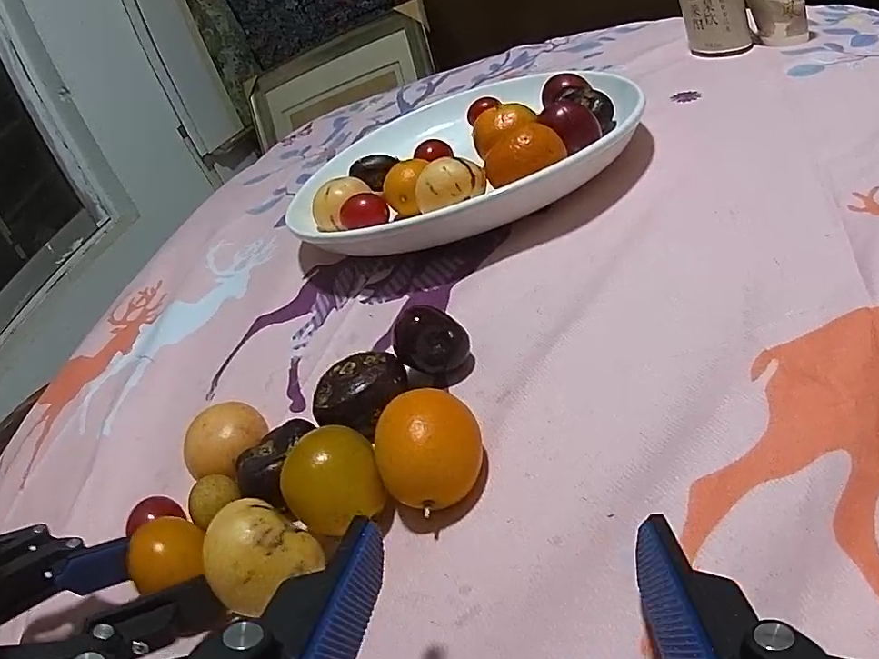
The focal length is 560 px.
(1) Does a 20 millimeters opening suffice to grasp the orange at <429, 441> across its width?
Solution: No
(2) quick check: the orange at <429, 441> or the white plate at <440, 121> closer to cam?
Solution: Pretty sure it's the orange.
